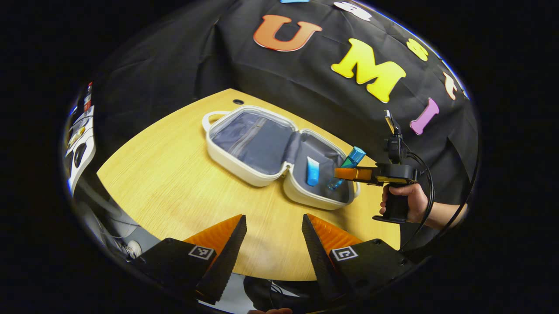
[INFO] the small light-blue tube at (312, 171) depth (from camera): 0.399 meters
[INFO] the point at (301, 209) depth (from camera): 0.320 meters
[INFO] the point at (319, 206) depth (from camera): 0.319 meters
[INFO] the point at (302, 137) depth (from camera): 0.475 meters
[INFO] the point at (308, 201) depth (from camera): 0.303 meters
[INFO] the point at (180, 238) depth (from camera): 0.157 meters
